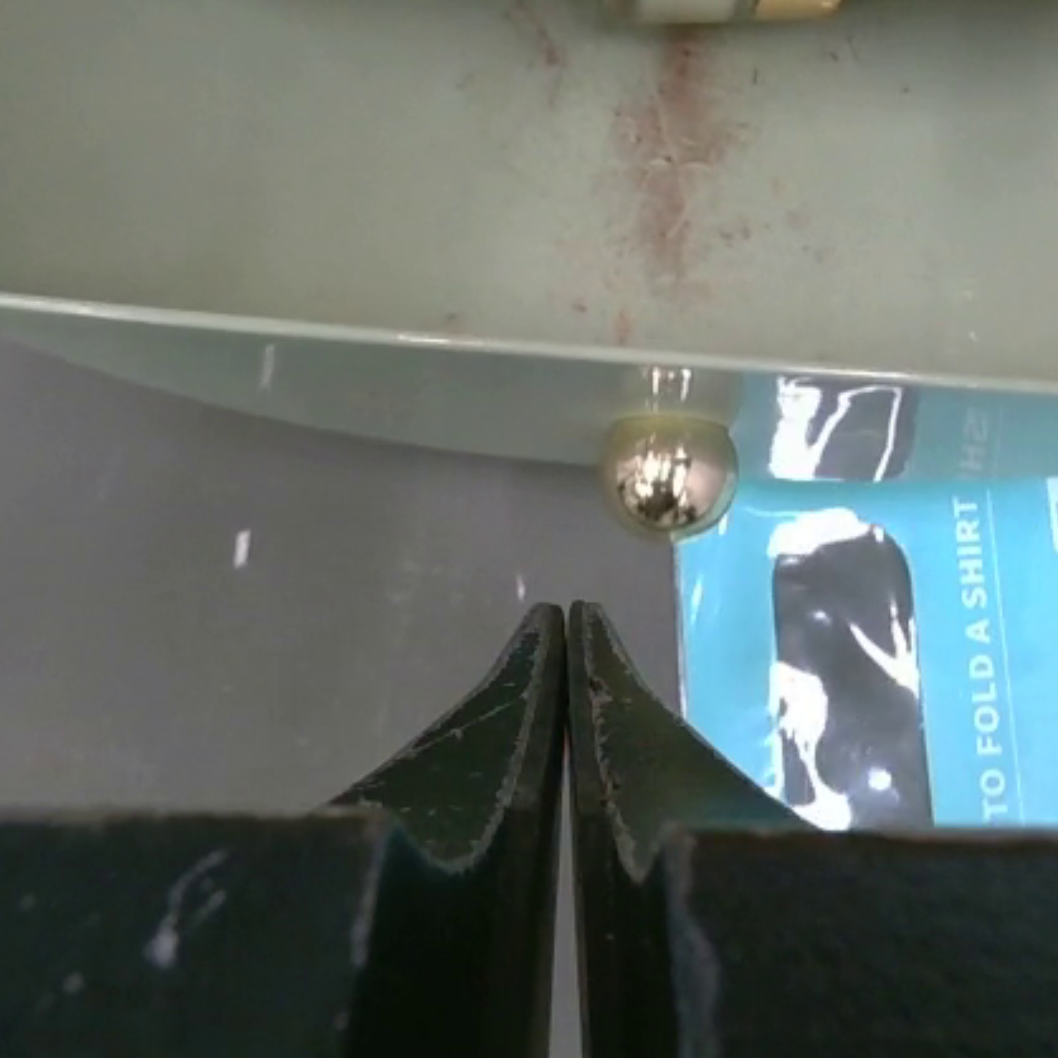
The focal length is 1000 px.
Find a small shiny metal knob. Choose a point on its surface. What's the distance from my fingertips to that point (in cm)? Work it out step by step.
Where the fingertips would meet: pixel (567, 626), depth ≈ 14.9 cm
Small shiny metal knob: pixel (669, 464), depth ≈ 15.5 cm
Ahead = object depth - fingertip depth = 15.5 - 14.9 = 0.6 cm
Right of the fingertips ≈ 1.6 cm
Down from the fingertips ≈ -2.4 cm
Straight-line distance = √(ahead² + right² + down²) = √(0.6² + 1.6² + (-2.4)²) = 2.9 cm
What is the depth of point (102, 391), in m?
0.223
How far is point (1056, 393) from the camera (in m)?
0.128
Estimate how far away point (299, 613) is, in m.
0.215
